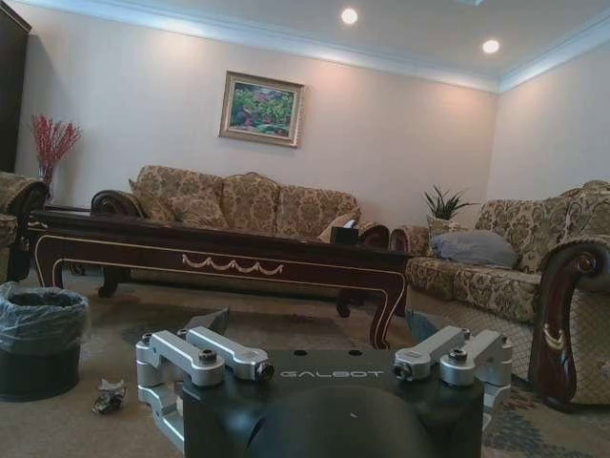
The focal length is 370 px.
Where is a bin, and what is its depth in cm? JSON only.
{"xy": [38, 339], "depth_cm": 98.3}
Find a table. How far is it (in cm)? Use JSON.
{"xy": [211, 254], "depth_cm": 159.9}
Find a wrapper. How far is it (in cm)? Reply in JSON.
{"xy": [108, 396], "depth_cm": 98.5}
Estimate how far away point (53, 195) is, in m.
3.266
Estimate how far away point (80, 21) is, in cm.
329.6
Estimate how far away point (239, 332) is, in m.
1.783
